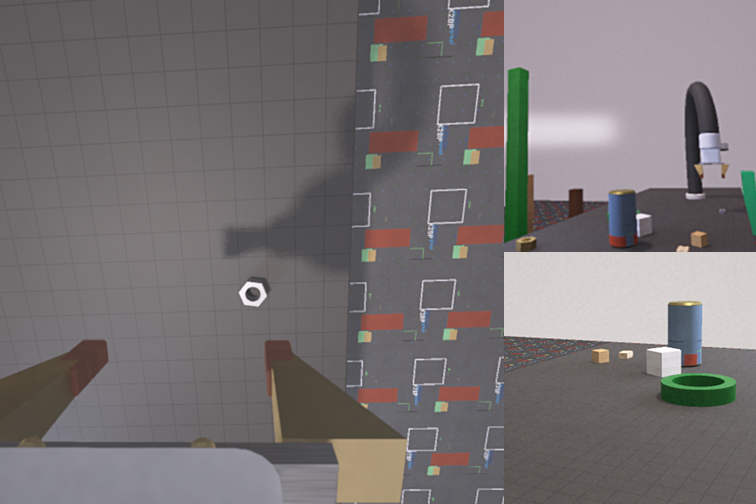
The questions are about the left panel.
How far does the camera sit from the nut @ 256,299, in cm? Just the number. 22.1
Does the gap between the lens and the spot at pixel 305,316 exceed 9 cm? Yes.
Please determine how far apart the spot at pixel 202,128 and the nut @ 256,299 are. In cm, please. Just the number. 13.7
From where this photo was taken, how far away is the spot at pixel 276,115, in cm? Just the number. 19.7
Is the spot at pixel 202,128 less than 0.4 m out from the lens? Yes.
